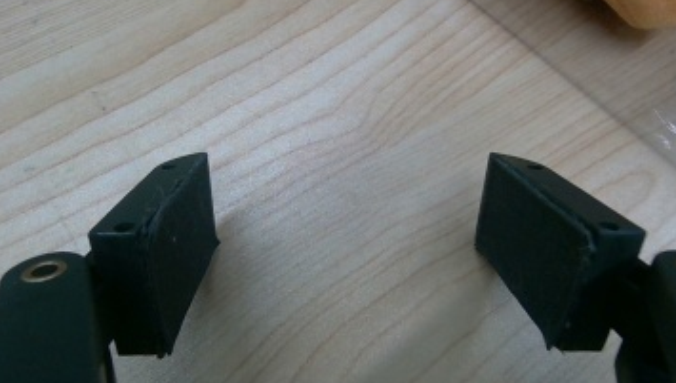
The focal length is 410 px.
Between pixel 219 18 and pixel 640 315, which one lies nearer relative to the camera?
pixel 640 315

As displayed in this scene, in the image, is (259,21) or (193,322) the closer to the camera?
(193,322)

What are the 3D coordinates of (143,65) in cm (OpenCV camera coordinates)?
(-6.0, -3.9, 12.5)

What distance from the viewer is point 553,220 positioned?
0.07 meters

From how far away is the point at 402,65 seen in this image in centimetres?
13.0

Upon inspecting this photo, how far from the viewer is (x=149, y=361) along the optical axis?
8.9cm

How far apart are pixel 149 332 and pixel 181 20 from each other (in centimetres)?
10.5

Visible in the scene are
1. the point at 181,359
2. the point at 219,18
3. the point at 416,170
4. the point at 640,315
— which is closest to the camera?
the point at 640,315

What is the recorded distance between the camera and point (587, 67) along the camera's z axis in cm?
13.4

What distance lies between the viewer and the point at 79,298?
0.06 meters

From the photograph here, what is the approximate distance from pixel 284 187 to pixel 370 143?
1.07 inches

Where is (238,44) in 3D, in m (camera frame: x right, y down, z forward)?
(-0.032, -0.047, 0.131)

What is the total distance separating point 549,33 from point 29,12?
17.2 centimetres

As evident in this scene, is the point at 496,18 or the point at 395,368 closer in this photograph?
the point at 395,368

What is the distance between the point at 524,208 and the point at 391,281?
36mm

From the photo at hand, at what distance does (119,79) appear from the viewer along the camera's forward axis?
12.2cm

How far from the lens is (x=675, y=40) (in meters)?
0.14

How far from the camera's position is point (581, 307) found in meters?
0.07

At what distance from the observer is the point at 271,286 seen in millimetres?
97

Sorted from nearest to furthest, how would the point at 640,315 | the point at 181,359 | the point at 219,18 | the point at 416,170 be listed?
the point at 640,315
the point at 181,359
the point at 416,170
the point at 219,18

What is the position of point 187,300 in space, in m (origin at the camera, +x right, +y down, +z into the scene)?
(-0.030, 0.021, 0.080)

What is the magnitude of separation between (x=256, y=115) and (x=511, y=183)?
7.1 cm
